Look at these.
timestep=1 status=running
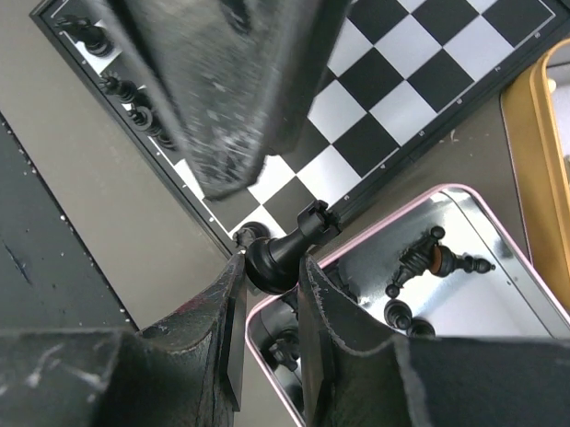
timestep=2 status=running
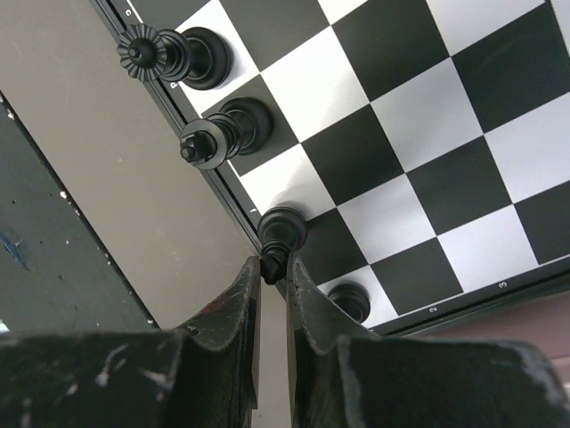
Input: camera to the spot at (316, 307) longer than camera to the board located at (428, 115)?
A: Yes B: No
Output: B
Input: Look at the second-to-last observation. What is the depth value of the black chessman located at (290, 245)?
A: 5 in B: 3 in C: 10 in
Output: A
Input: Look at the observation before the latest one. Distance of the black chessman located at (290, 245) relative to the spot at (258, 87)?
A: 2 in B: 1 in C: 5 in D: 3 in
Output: D
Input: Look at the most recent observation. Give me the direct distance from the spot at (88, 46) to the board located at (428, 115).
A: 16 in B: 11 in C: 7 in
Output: C
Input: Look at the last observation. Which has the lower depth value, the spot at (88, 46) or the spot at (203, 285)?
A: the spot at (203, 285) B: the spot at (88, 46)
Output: B
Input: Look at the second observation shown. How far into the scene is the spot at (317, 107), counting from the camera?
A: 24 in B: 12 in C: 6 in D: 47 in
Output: C
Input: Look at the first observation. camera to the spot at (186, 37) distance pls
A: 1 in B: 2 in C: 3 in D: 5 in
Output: C
